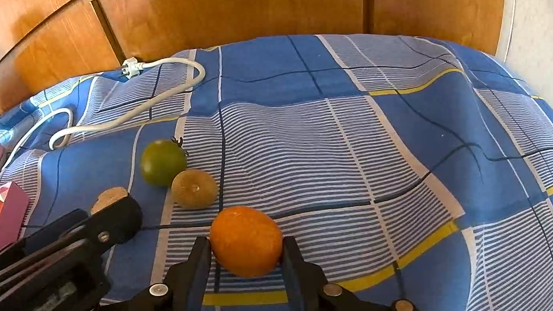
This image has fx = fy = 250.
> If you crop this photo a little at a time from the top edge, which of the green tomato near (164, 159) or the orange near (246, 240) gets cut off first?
The green tomato
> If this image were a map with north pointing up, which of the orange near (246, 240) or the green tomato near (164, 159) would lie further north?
The green tomato
